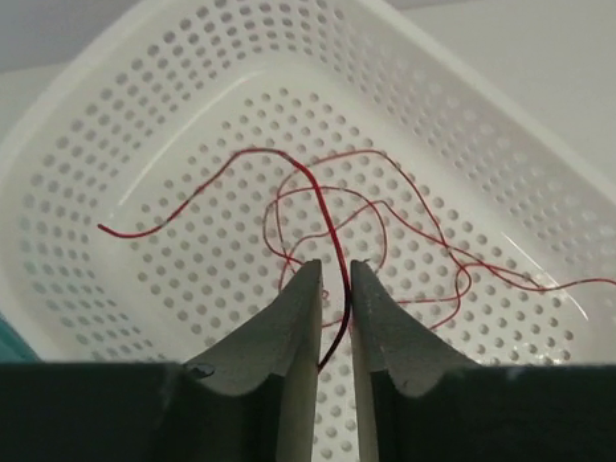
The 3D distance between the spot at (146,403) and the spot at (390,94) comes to 0.300 metres.
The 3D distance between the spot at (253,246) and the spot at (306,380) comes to 0.230 metres.
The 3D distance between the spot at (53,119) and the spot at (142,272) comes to 0.107 metres.
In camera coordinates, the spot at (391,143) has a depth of 0.335 metres.
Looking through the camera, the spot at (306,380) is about 0.105 metres away.
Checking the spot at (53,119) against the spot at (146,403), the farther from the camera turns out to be the spot at (53,119).
